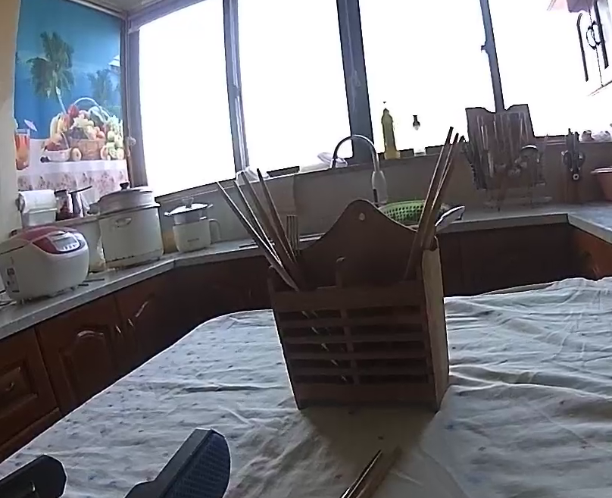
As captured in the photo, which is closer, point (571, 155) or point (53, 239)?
point (53, 239)

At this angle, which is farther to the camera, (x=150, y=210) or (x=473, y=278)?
(x=150, y=210)

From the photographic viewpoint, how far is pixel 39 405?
107.0 centimetres

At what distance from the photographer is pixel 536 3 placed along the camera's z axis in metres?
1.828

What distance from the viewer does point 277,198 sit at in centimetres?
216.5

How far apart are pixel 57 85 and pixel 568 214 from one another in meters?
2.321

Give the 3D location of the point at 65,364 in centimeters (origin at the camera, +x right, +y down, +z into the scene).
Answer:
(-71.2, 29.9, 119.2)

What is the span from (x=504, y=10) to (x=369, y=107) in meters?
0.821

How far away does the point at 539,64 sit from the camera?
6.145ft

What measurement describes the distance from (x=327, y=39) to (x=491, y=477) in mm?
2291

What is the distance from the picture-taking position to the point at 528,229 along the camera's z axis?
1327mm

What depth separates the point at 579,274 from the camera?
3.898ft

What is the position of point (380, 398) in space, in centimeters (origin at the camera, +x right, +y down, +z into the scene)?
(6.4, 13.2, 39.7)

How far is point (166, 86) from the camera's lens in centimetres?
253.4

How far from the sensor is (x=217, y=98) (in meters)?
2.434

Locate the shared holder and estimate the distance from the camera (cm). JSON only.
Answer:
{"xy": [362, 346], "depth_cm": 39.7}

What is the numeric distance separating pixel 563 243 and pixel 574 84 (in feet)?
3.324

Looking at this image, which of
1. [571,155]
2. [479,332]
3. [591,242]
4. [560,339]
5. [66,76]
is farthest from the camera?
[66,76]
